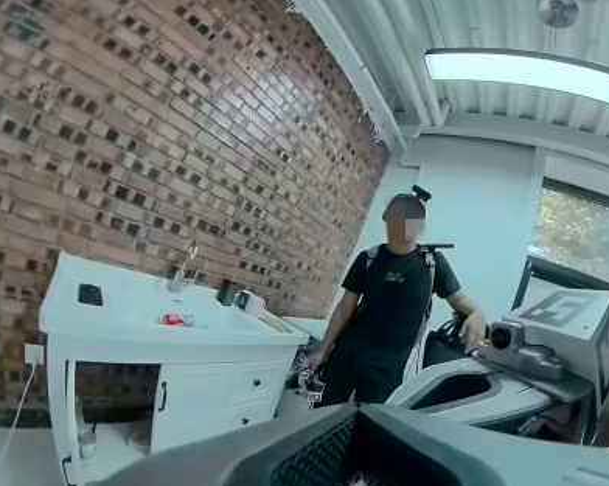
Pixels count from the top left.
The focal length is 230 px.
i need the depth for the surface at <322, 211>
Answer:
It's 5.7 ft away.
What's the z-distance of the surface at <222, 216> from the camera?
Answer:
Depth: 4.0 ft.
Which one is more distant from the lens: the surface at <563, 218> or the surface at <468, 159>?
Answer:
The surface at <468, 159> is farther.
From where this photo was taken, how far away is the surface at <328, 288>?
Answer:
Its depth is about 6.5 ft.
